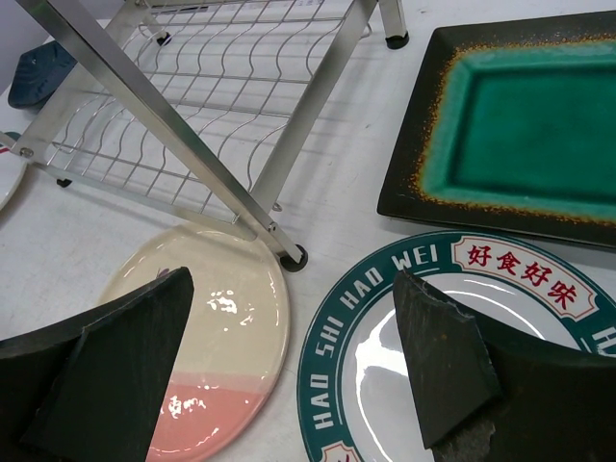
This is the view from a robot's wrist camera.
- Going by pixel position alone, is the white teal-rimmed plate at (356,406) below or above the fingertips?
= below
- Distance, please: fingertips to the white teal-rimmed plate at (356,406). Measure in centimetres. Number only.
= 14.2
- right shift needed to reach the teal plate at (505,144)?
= yes
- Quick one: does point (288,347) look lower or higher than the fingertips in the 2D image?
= lower
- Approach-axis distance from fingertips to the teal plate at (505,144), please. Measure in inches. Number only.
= 6.1
